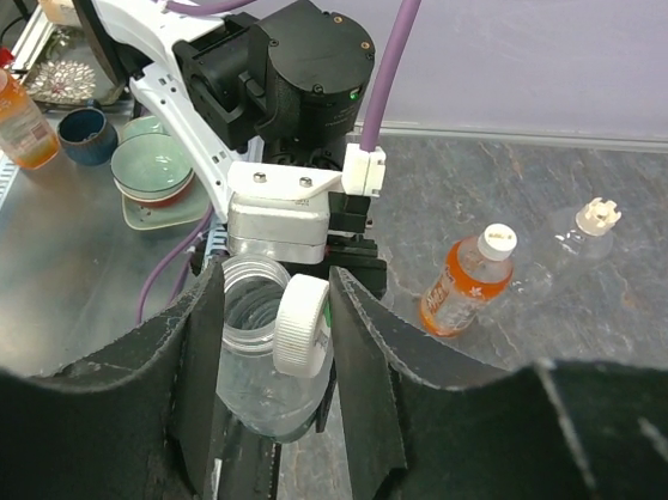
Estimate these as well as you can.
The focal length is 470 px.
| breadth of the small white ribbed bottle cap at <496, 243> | 3.0 centimetres. |
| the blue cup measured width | 8.0 centimetres. |
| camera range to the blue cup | 76.3 centimetres. |
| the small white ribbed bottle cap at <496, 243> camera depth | 42.2 centimetres. |
